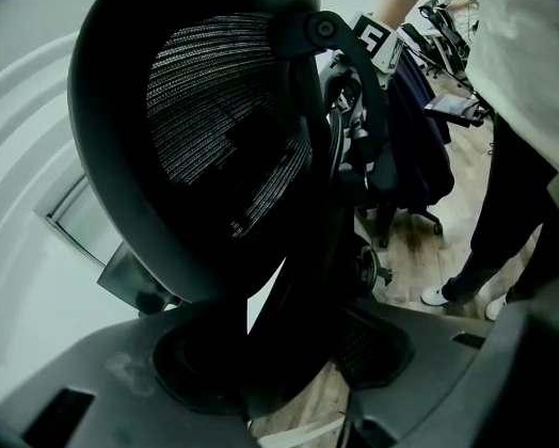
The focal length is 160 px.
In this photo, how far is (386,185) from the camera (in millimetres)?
725

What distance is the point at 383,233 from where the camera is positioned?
1.06 meters

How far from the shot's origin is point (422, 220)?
874 millimetres

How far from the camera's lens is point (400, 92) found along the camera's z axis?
350mm

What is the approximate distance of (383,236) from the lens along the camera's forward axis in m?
1.05

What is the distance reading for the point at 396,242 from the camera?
3.120 feet

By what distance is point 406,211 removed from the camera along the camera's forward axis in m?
0.99

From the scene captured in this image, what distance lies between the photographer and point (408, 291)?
74.3cm

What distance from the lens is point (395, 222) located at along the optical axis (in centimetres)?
102.8
